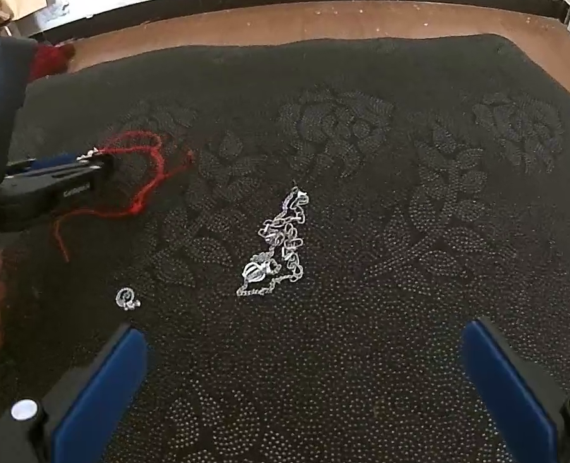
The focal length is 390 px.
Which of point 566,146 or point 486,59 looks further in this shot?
point 486,59

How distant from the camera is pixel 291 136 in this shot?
0.947 ft

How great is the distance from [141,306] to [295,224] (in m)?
0.110

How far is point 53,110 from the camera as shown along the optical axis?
35.8 cm

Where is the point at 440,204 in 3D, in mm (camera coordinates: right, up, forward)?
(102, 17, 242)

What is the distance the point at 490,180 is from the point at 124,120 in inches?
12.29

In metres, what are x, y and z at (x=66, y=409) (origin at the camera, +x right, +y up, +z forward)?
(-0.049, -0.040, 0.070)

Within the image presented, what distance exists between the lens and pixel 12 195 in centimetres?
15.8

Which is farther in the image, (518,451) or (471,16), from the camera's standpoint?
(471,16)

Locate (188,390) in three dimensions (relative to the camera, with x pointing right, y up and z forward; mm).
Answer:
(-53, -86, 194)

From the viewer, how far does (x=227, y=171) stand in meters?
0.276

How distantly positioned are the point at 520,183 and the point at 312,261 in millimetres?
165

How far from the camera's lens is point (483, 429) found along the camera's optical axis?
0.163 meters

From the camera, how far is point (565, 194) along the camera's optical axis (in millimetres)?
235

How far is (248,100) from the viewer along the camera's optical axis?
1.050 feet

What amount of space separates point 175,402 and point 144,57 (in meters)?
0.367

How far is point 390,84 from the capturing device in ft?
1.036

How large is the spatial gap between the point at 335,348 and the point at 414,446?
0.224 feet

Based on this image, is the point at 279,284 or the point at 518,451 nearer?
the point at 518,451

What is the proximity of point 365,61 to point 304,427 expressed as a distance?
314mm

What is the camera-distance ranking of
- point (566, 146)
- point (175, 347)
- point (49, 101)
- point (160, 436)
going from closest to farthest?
point (160, 436)
point (175, 347)
point (566, 146)
point (49, 101)

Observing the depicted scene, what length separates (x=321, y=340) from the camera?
0.666 feet

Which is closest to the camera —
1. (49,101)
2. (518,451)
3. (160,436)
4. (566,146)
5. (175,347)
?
(518,451)
